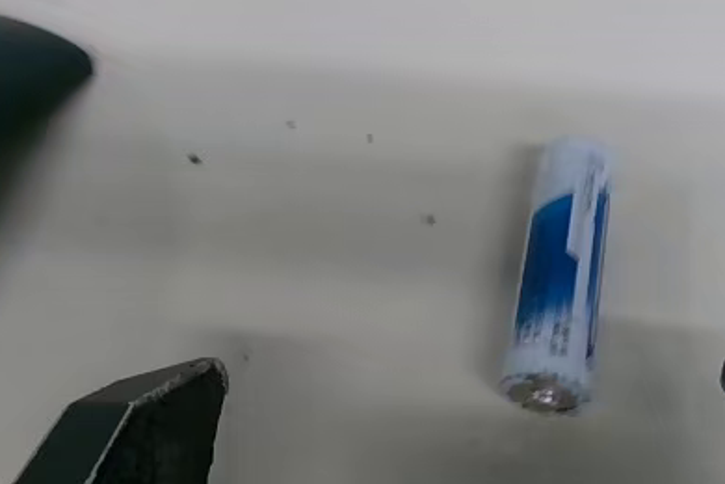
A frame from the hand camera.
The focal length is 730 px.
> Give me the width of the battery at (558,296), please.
0.012 m.
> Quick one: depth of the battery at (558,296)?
0.107 m.
